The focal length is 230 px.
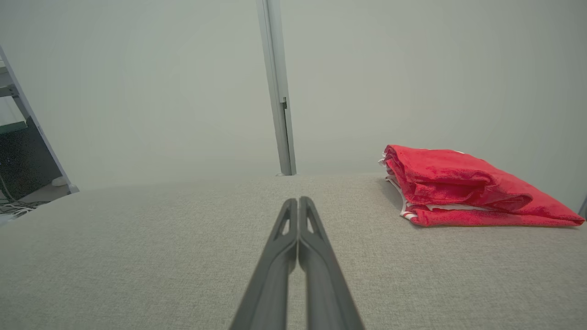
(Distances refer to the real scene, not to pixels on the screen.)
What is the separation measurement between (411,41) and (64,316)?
34.02 inches

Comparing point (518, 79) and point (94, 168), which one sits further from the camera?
point (94, 168)

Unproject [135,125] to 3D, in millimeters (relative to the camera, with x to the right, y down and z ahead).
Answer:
(-580, -216, 825)

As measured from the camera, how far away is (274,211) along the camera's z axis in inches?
13.75

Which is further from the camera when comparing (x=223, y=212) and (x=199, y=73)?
(x=199, y=73)

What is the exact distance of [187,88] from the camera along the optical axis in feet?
2.453

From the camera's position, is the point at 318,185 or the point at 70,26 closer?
the point at 318,185

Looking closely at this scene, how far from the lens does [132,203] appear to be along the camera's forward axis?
1.441 feet

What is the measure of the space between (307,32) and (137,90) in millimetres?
604

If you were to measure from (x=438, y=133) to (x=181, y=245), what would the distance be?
2.511 ft

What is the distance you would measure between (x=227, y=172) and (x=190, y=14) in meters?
0.510

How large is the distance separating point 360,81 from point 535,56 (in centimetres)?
47.5

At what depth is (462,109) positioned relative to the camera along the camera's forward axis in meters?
0.657

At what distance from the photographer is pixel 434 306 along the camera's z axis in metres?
0.192

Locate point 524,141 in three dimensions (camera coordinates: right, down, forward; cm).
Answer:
(72.3, -13.0, 66.5)

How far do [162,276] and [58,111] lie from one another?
3.365 feet

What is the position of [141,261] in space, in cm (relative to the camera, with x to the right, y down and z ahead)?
(-18.9, 9.8, 27.8)

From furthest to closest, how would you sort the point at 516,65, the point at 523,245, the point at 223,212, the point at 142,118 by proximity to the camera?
the point at 142,118 > the point at 516,65 > the point at 223,212 > the point at 523,245

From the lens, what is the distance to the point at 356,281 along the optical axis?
0.222m

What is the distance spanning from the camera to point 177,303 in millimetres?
221

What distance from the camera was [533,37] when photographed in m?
0.552

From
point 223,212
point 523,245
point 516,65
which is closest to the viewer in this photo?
point 523,245

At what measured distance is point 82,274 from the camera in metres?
0.268
